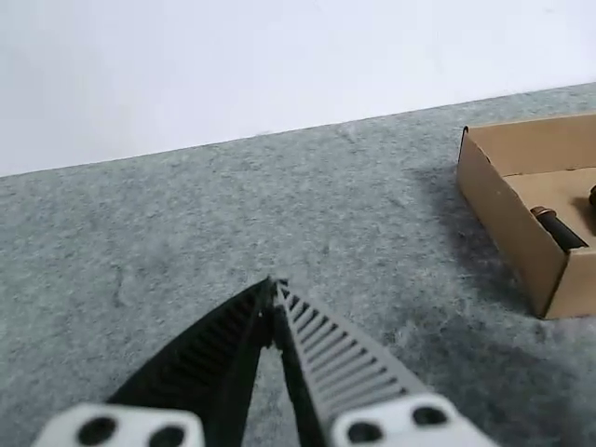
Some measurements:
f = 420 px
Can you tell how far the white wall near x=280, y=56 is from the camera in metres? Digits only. 0.411
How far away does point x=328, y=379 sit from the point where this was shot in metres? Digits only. 0.088
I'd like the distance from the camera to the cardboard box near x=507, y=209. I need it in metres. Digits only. 0.264
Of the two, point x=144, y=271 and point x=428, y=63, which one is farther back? point x=428, y=63
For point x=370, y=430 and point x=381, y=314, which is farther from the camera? point x=381, y=314
